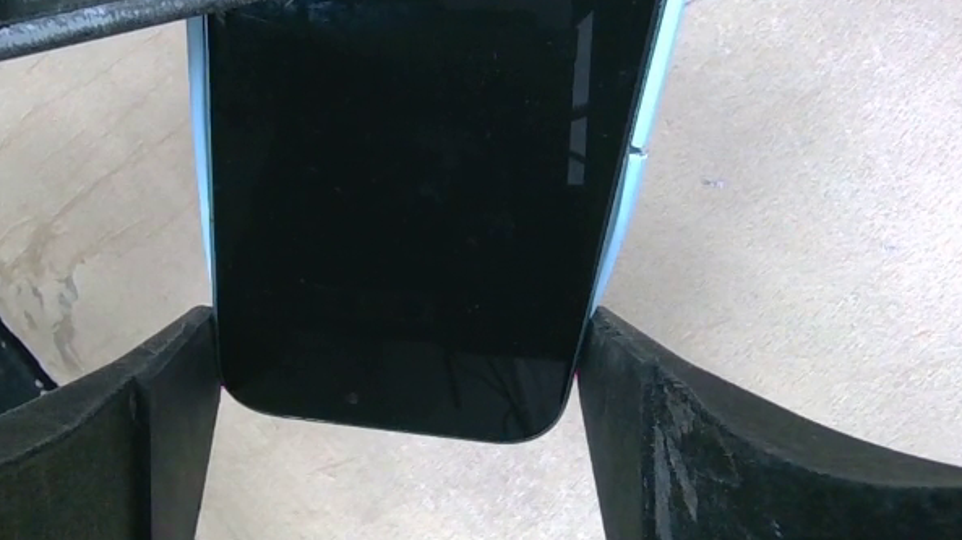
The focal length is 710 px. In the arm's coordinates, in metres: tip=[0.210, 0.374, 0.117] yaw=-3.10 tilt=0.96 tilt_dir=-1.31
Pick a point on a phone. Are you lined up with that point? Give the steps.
Phone: pixel (396, 174)
Spot straight below the gripper: (401, 321)
Error right in the picture ≈ 0.009 m
Error up in the picture ≈ 0.028 m
Picture right, in the arm's axes = (cos(yaw), sin(yaw)) = (cos(-3.10), sin(-3.10)) = (-0.999, -0.042)
Picture up, in the arm's axes = (-sin(yaw), cos(yaw)) = (0.042, -0.999)
Move = error right × picture right + error up × picture up = 0.009 × (-0.999, -0.042) + 0.028 × (0.042, -0.999) = (-0.008, -0.028) m
Target = tip + move = (0.210, 0.374) + (-0.008, -0.028) = (0.202, 0.346) m
Length of the move = √((-0.008)² + (-0.028)²) = 0.029 m
Lined up (within 0.02 m)? 0.029 ≥ 0.02, so no
